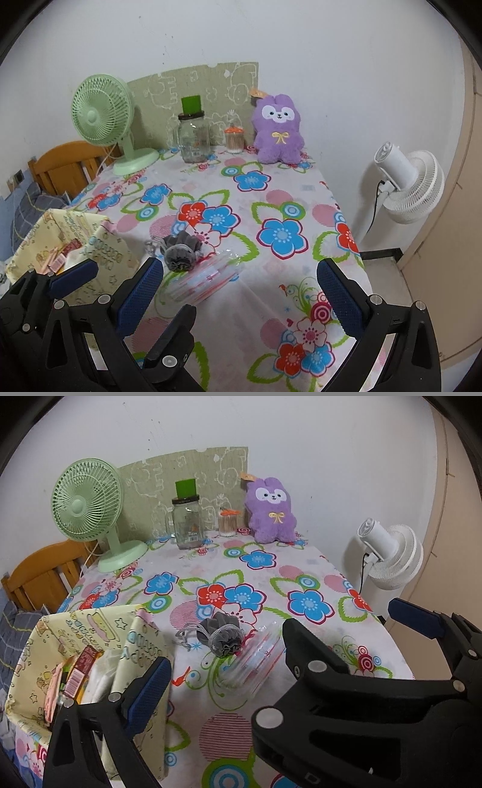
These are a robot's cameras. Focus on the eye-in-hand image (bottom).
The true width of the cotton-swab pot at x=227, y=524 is 5.6 centimeters.
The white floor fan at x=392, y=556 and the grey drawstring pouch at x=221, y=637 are 67.4 centimeters apart.
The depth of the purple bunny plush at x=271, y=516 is 44.7 centimeters.
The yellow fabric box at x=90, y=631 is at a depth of 16.1 centimeters.
